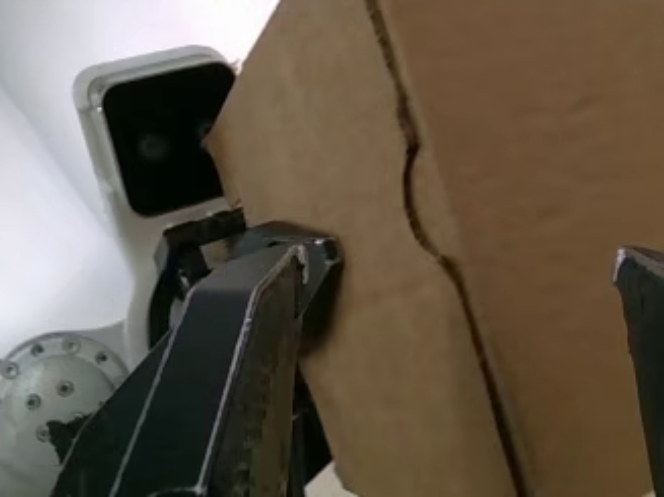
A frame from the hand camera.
Depth estimate for pixel <21, 414>, please.

Maybe 29.6 cm.

Taking 6.3 cm as the threshold, is pixel <396, 268> beyond it from the camera? Return a boolean.

true

How much distance separates the camera from pixel <230, 406>?

Around 6.7 cm.

I want the one farther from the camera, pixel <141, 159> or pixel <360, 108>.

Pixel <141, 159>.

Looking at this photo, what's the depth of pixel <589, 134>?

That's 11.6 cm.

Can you tell how far pixel <561, 177> is from the camera?

Looks like 11.3 cm.

Measure how far pixel <561, 177> and pixel <360, 108> are from each other.

3.2 cm

